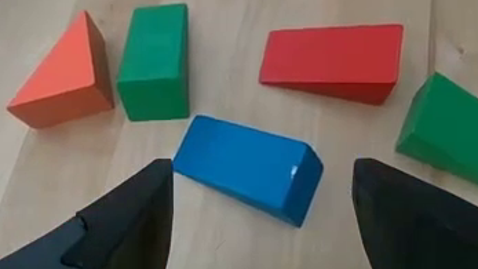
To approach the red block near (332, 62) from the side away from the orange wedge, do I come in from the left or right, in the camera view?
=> Right.
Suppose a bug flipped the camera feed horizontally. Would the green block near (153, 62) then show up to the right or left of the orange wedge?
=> Left.
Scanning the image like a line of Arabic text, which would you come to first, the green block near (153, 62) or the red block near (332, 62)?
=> The red block.
